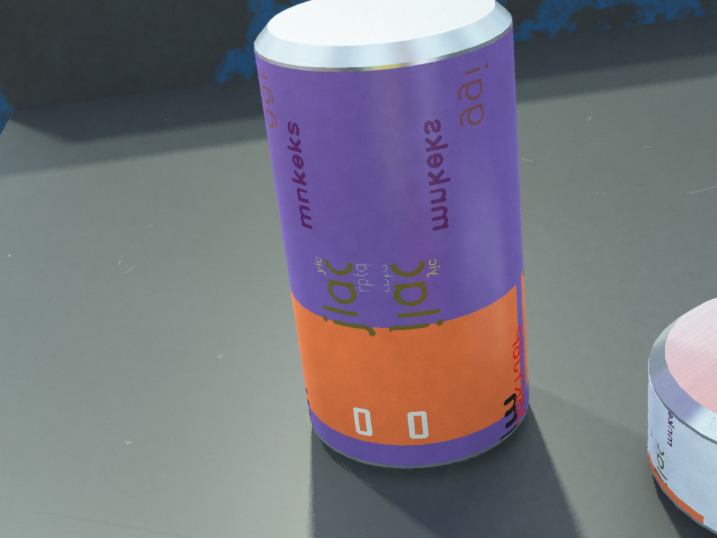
Q1. What's the distance from my viewpoint to the can at (401, 223)?
A1. 0.27 metres

Q2. What's the distance from my viewpoint to the point at (299, 382)?
A2. 0.36 metres

Q3. What's the distance from my viewpoint to the point at (303, 302)?
A3. 0.30 metres

Q4. What's the distance from my viewpoint to the point at (213, 166)?
A4. 0.54 metres

Q5. What's the distance from my viewpoint to the point at (174, 268)?
A5. 0.44 metres

